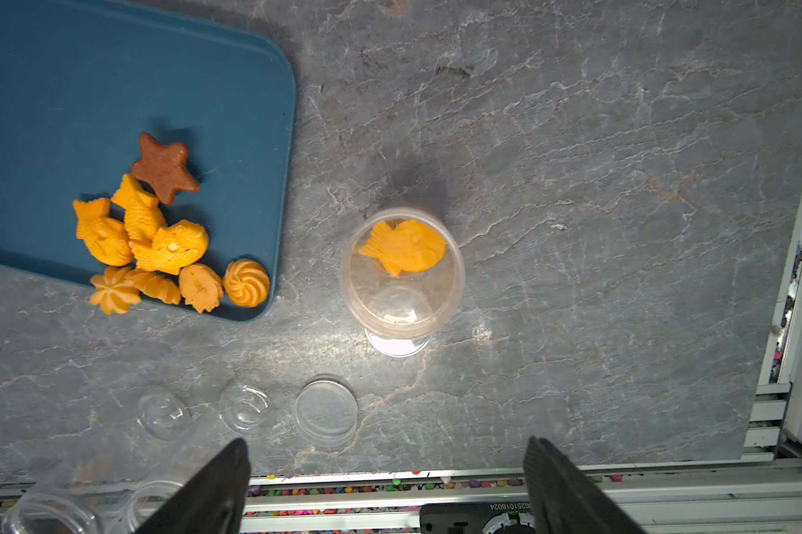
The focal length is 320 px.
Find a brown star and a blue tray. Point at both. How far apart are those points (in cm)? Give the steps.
Brown star: at (159, 167), depth ≈ 25.8 cm
Blue tray: at (51, 80), depth ≈ 26.3 cm
Difference across the image ≈ 11.6 cm
Depth difference = 26.3 - 25.8 = 0.5 cm
Total distance = √(difference across the image² + depth difference²) = √(11.6² + 0.5²) = 11.6 cm
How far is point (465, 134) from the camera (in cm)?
25.7
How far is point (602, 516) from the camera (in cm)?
6.9
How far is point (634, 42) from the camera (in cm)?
23.5
